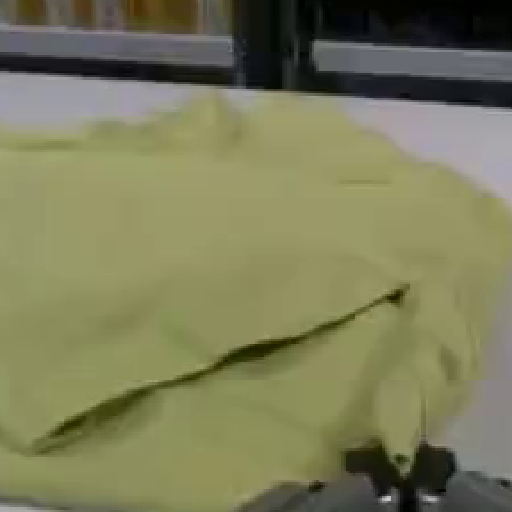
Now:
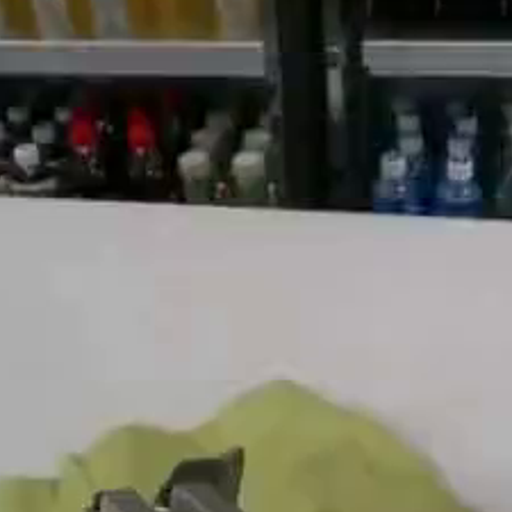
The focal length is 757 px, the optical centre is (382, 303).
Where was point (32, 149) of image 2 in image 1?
hidden
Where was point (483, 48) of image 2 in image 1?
[407, 50]
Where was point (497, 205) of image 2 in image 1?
hidden
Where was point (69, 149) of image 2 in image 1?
hidden
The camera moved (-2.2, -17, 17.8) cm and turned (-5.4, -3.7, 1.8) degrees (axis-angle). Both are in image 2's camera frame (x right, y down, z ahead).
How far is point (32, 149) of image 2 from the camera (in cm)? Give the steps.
In image 1: hidden, so can't triangulate
Depth ~ 96.5 cm
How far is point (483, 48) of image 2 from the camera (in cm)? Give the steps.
In image 1: (407, 50)
Lens distortion: small
Without the rotation = (407, 50) rotated by (5.4, 3.7, -1.8) degrees = (449, -35)
Parallax in y = -35 - 48 = -83 px
Pixels from centre = -35 - 303 = -338 px
Depth = (focal length * move down - pixels from centre * move ahead) / parallax = (757 * (-17) - (-338) * 17.8) / (-83) = (-12869 - (-6016.4)) / (-83) = -6852.6 / (-83) = 82.6 cm
